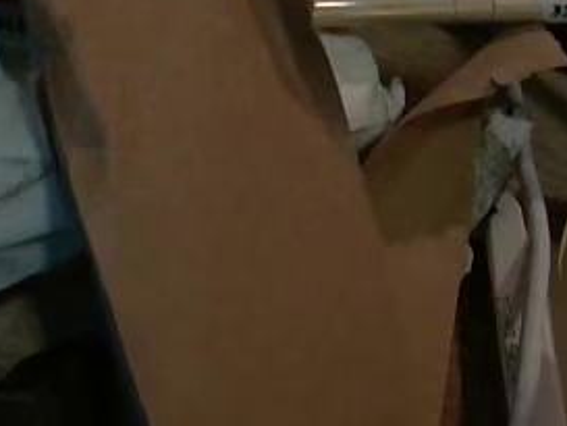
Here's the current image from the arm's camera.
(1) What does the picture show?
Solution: It shows a close view of a brown, cardboard-like piece lying among a clutter of pale and dark items.
(2) How much more distant from the viewpoint is the point at column 370, row 163 than the point at column 129, row 169 (centimetres)? Just the number.
Solution: 3.4
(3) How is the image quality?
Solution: The photo is dim and rather blurry, with little fine detail.
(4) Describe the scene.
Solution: A large, plain brown piece that looks like cardboard fills the middle of the view, with a torn or folded flap at its upper right. Pale bluish material lies along the left edge, and assorted whitish items sit on the right. A shiny, light gold or tan bar-like object crosses the top right corner.
(5) what's the real distance the point at column 125, row 387 to the point seen at column 214, row 269
[centimetres] Just the number.
Solution: 1.6
